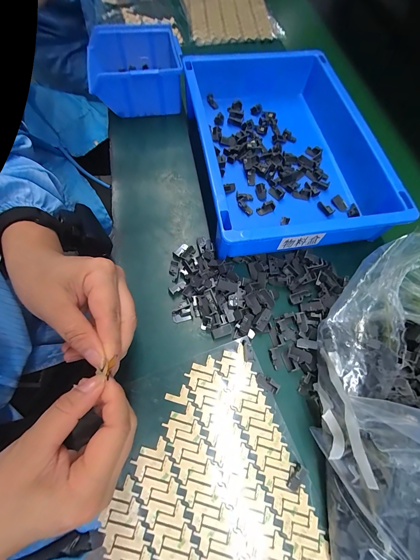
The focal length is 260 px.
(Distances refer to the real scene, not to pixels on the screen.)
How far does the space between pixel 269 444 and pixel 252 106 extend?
44.2cm

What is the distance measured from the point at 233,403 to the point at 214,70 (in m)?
0.440

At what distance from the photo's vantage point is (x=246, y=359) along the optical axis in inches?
10.12

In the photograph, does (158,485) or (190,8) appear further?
(190,8)

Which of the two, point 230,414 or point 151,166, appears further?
point 151,166

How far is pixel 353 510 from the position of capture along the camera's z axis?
0.637 feet

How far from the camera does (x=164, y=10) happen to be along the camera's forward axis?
0.511 metres

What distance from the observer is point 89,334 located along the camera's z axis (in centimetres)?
18.2

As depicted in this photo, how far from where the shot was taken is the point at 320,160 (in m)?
0.361

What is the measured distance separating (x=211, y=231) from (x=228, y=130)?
6.77 inches

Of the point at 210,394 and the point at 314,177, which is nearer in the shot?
the point at 210,394

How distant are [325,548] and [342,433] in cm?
10.1

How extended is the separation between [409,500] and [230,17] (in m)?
0.770

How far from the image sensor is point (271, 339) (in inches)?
10.80

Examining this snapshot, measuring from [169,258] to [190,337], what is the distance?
3.82 inches

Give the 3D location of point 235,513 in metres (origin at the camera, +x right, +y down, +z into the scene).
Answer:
(0.021, 0.196, 0.214)

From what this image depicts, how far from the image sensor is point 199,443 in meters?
0.232

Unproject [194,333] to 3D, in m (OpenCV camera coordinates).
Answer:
(-0.017, 0.057, 0.271)

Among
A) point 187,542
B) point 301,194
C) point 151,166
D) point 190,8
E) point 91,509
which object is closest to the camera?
point 91,509

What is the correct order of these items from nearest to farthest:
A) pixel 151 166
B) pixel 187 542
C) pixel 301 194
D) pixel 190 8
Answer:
pixel 187 542, pixel 301 194, pixel 151 166, pixel 190 8

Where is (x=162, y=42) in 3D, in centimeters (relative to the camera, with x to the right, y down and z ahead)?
(-7.4, -37.2, 40.0)

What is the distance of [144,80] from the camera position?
0.353 m

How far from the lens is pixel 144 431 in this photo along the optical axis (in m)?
0.233
